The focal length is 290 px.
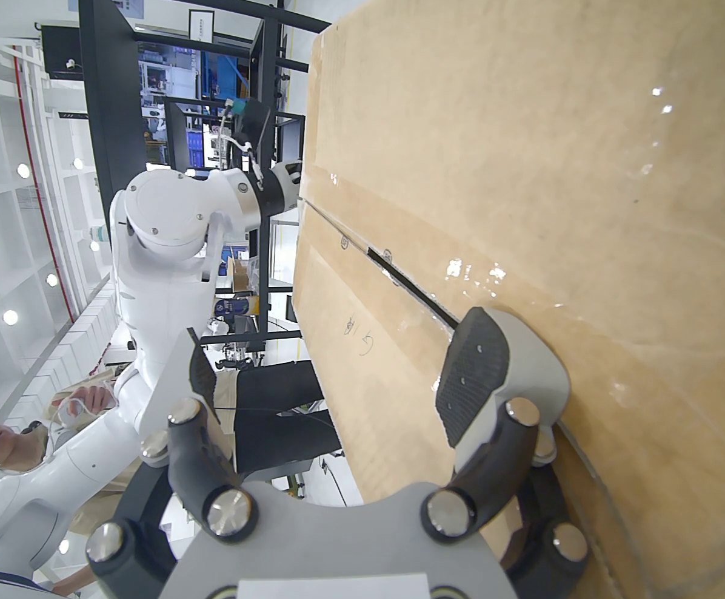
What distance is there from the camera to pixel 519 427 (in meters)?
0.069

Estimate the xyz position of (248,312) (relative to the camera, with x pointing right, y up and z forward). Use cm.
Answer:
(-34.7, -5.0, 85.9)

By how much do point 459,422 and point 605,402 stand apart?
0.038 metres

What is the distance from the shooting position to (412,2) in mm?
121

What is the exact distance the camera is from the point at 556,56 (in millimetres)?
77

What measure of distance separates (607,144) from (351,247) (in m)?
0.145

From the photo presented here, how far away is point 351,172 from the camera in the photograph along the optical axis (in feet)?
0.613

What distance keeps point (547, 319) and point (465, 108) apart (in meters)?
0.077

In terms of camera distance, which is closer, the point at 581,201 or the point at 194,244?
the point at 581,201

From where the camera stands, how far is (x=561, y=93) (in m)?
0.078

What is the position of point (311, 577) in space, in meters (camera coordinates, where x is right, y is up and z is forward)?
(-0.009, -0.047, 0.047)

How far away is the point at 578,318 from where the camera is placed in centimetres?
7.9

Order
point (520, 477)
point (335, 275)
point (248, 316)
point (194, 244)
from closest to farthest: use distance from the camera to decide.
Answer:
point (520, 477)
point (335, 275)
point (194, 244)
point (248, 316)

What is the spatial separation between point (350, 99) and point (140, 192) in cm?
22.5

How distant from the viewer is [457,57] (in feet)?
0.348

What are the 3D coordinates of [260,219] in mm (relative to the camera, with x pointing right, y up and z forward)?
(-128, 95, 355)

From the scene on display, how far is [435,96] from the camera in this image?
114 mm

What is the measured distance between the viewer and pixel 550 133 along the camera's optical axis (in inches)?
3.21

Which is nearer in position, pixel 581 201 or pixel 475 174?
pixel 581 201

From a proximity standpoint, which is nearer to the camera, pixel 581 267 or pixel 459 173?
pixel 581 267

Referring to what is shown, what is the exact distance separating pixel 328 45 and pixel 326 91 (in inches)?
1.20

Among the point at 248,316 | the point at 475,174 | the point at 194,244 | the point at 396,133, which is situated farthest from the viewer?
the point at 248,316

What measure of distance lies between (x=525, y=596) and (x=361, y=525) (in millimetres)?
37
